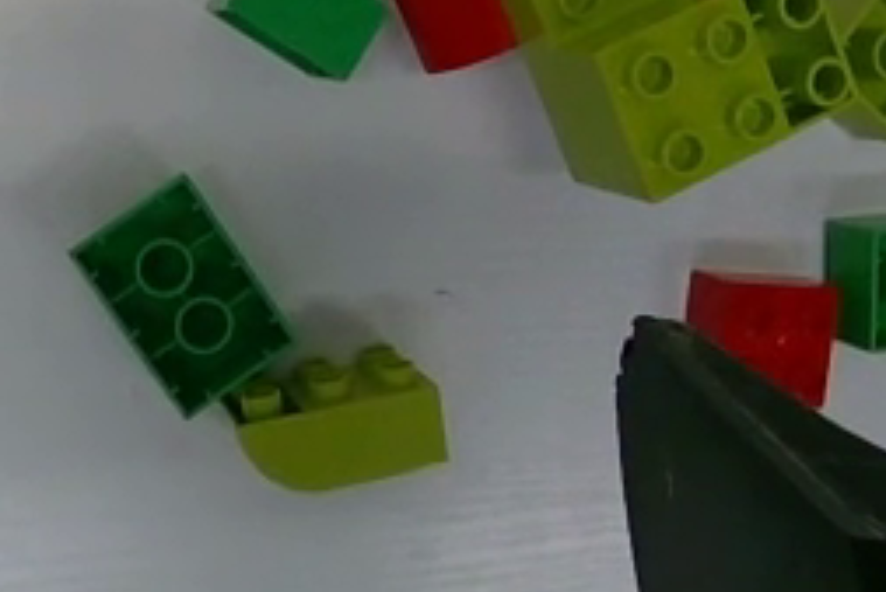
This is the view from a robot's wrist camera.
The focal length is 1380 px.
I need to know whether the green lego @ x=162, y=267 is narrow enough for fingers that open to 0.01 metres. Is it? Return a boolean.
False
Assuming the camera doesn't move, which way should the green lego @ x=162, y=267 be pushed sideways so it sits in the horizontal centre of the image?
Right.
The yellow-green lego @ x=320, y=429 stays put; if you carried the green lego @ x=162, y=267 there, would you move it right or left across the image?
Right.
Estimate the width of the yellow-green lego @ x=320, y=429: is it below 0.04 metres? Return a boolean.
True
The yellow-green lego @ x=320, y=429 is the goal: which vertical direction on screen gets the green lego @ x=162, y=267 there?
Down.
